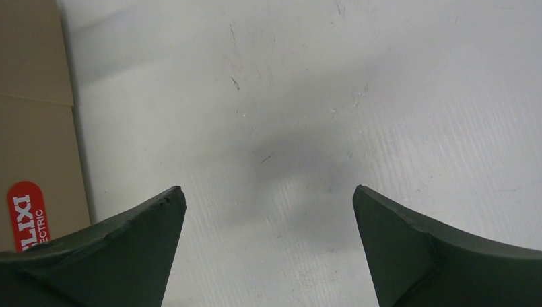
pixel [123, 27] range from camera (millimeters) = 263
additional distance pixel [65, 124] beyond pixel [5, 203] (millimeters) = 59
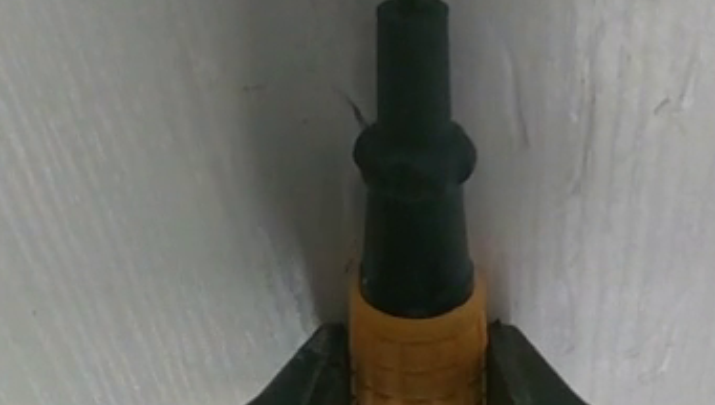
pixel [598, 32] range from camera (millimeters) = 115
